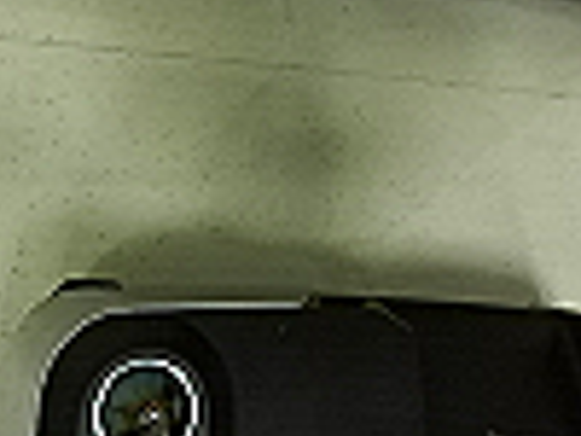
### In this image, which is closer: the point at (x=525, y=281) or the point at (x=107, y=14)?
The point at (x=107, y=14).

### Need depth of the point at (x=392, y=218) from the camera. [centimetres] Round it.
It's 70 centimeters away.

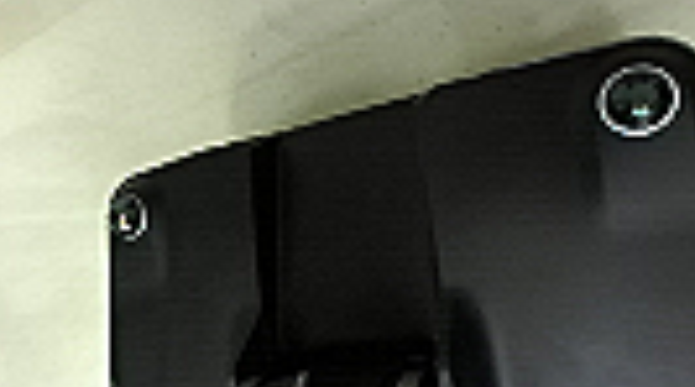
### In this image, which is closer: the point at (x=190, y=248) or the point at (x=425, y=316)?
The point at (x=425, y=316).

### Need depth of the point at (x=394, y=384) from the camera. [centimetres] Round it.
It's 35 centimeters away.

